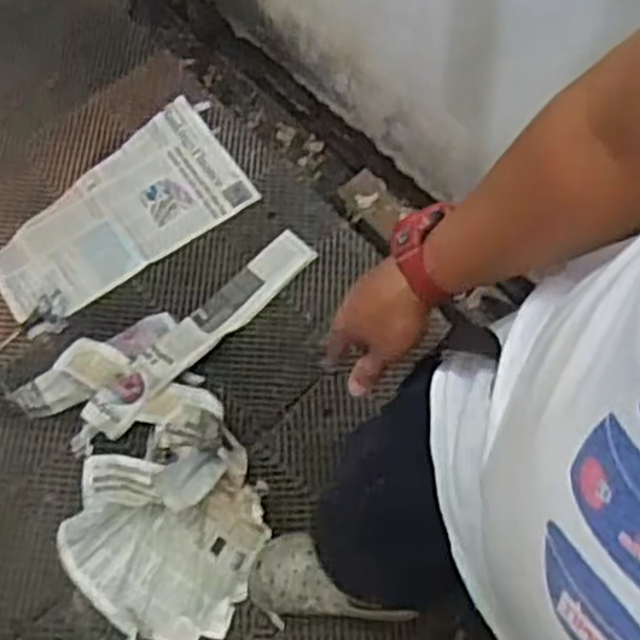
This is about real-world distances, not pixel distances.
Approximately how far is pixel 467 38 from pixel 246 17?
76.1 centimetres

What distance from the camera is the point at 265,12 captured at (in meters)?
1.792

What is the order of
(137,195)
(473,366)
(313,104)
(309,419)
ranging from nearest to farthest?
(473,366) → (309,419) → (137,195) → (313,104)

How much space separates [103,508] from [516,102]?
95.9cm

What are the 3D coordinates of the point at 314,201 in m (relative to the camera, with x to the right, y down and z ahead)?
(-0.014, -0.273, 1.881)

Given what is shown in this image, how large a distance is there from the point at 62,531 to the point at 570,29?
114.1 centimetres

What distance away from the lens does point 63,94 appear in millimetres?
1762

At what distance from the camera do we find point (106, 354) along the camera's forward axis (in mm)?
1510

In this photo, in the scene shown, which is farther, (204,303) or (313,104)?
(313,104)

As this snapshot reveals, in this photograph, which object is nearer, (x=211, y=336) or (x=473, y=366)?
(x=473, y=366)

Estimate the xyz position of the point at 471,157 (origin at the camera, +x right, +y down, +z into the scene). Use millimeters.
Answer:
(275, -299, 1524)

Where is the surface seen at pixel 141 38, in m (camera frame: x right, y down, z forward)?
(-0.477, -0.755, 2.135)

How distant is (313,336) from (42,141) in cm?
75.2

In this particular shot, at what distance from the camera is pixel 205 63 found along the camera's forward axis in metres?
2.218

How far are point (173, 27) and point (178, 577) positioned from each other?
1.415 meters

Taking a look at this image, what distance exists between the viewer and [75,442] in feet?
4.919

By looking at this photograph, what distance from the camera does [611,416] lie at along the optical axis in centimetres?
34.3

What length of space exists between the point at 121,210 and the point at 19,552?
677mm

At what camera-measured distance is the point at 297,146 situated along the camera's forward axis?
6.427 ft

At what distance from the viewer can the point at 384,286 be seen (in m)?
0.705

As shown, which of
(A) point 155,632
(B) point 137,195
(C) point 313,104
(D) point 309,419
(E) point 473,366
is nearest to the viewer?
(E) point 473,366

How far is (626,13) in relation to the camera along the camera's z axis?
45.60 inches

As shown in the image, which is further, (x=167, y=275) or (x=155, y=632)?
(x=167, y=275)
